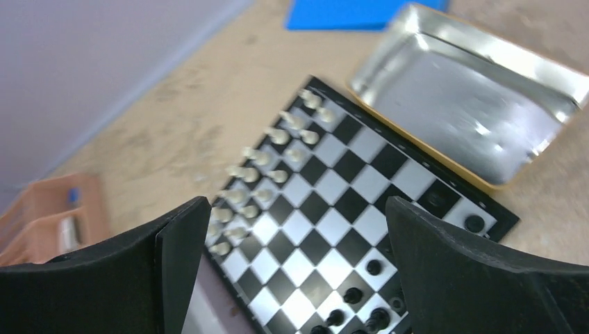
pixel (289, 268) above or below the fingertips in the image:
below
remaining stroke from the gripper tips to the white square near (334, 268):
4.1cm
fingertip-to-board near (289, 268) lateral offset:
1.1cm left
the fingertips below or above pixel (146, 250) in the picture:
above
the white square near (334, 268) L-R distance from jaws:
3.9cm right
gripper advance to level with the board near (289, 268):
5.1cm
